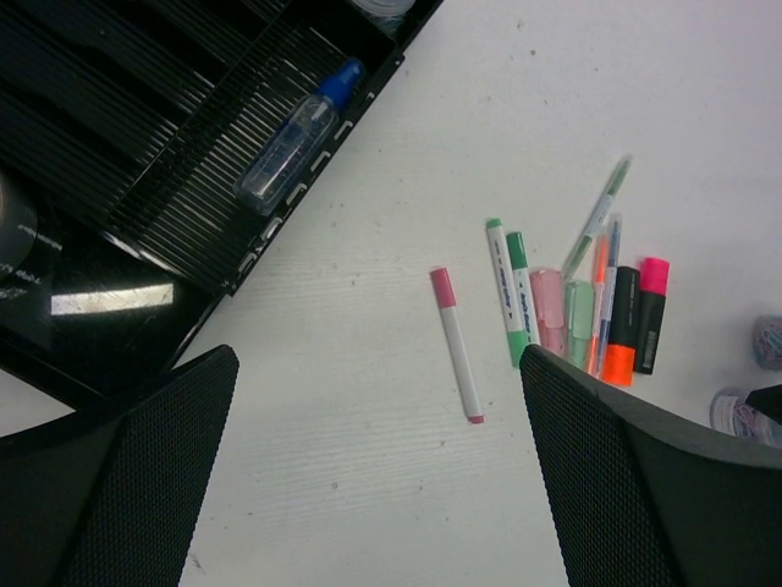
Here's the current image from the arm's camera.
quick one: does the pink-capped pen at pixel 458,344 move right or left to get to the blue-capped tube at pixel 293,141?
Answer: left
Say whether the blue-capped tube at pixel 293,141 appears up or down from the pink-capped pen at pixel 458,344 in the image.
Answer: up
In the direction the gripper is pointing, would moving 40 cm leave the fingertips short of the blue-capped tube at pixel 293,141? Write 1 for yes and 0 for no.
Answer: 0
